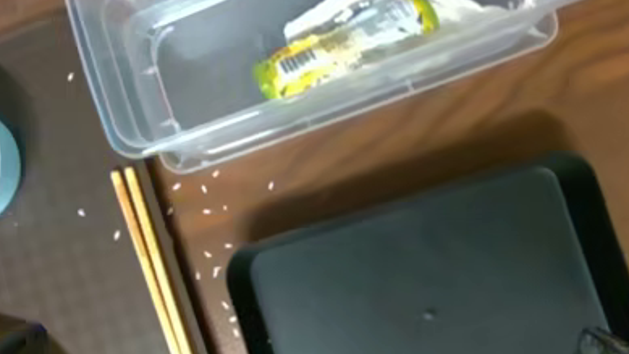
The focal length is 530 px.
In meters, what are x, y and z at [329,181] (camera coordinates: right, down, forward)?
(0.011, 0.004, 0.413)

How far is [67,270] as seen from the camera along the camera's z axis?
420mm

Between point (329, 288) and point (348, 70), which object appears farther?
point (329, 288)

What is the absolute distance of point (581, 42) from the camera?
16.04 inches

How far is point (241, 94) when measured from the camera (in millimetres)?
419

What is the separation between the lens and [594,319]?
0.390 m

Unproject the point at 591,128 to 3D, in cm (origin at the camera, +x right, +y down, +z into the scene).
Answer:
(21.1, -3.7, 40.3)

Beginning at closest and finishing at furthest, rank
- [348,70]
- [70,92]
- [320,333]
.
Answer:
[348,70] < [320,333] < [70,92]

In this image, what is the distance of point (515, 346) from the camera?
1.289 ft

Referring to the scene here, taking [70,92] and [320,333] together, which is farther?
[70,92]

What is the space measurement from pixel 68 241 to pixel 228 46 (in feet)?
0.673

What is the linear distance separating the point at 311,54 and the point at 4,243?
29.5 centimetres

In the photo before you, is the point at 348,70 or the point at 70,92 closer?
the point at 348,70

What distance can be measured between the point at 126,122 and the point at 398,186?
0.204 m

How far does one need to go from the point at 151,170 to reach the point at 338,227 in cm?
15.8

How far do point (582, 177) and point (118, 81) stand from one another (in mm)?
330

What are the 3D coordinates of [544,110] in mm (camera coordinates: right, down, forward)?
(176, -51, 406)

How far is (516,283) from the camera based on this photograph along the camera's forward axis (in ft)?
1.298

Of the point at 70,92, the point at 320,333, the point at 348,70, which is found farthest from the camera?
the point at 70,92

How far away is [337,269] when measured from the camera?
40.5cm

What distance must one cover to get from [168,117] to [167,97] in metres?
0.016

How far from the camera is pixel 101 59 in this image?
33.4 centimetres

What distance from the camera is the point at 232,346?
1.346 ft
